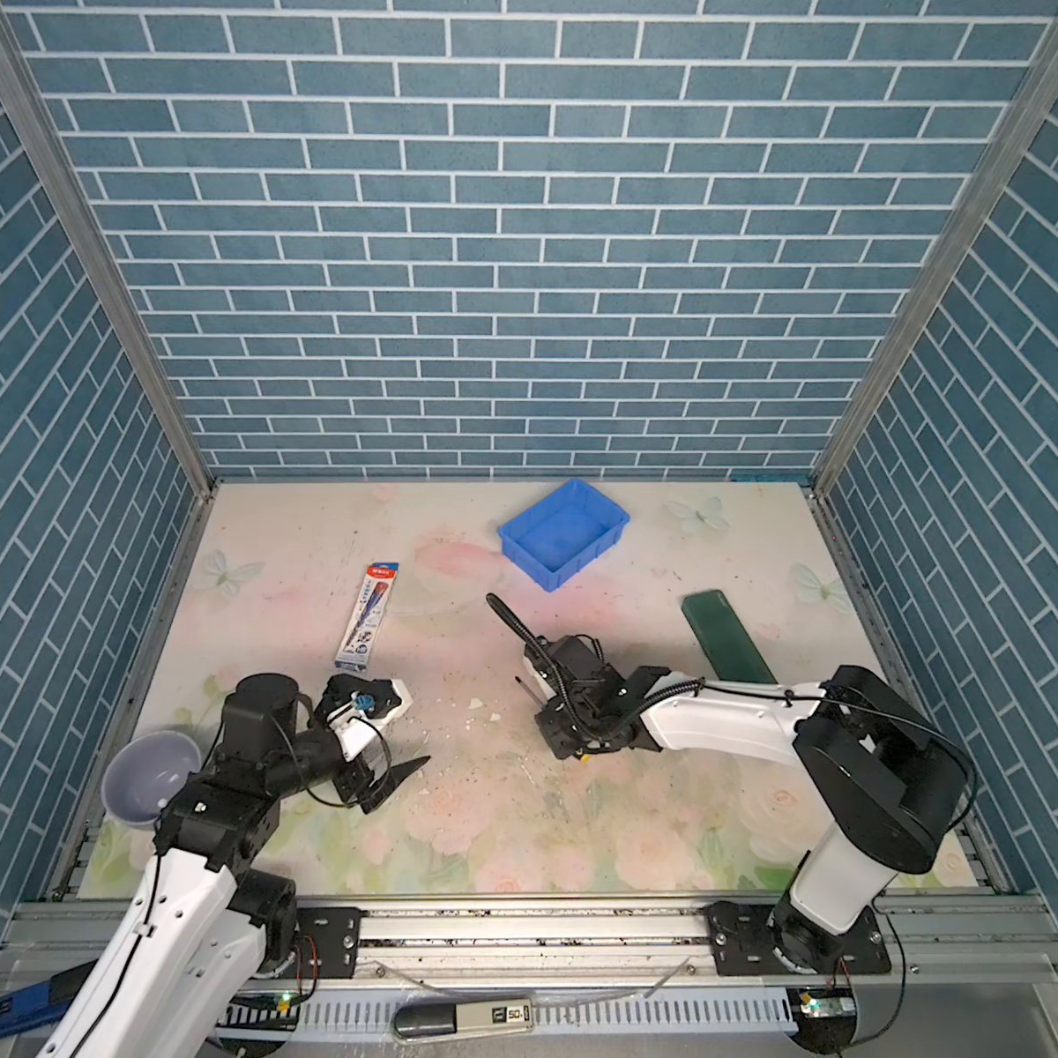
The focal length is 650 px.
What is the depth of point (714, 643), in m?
0.996
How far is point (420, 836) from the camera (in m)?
0.835
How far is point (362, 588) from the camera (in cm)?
105.9
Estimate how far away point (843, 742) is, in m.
0.477
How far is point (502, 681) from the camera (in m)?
0.974
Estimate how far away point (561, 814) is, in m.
0.851
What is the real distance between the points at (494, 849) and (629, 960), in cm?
19.7
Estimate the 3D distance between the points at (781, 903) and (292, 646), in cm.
73.2
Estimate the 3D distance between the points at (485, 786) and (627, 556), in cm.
46.3
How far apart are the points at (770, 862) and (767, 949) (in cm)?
10.2
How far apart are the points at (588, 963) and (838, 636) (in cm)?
62.6
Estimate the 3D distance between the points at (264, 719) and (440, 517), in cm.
63.7
